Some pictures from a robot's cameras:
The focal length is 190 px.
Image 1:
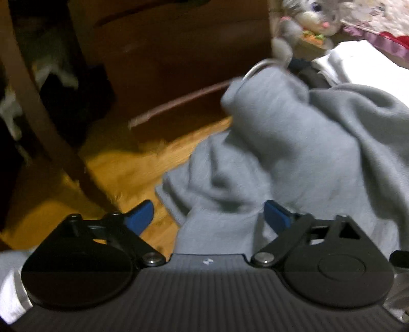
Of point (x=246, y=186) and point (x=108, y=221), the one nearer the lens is point (x=108, y=221).
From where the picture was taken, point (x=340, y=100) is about 8.0 inches away.
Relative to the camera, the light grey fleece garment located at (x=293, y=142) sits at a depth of 6.6 inches.
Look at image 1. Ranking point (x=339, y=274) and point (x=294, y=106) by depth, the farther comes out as point (x=294, y=106).
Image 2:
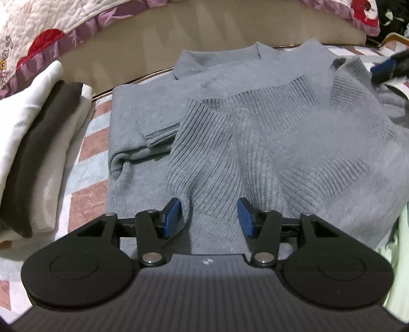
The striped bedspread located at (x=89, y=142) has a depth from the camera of 11.7 inches.
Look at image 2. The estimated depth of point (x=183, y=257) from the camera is 2.6 inches.
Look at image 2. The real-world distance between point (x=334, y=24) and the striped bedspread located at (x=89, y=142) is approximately 31.7 inches.
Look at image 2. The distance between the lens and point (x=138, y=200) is 7.7 inches.
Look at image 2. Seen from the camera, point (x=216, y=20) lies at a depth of 15.7 inches.
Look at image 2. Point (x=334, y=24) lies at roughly 16.3 inches from the camera.
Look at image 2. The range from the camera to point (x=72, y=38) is 12.3 inches.
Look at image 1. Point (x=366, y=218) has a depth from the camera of 6.6 inches.
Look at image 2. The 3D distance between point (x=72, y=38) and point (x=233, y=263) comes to 22.0 inches.
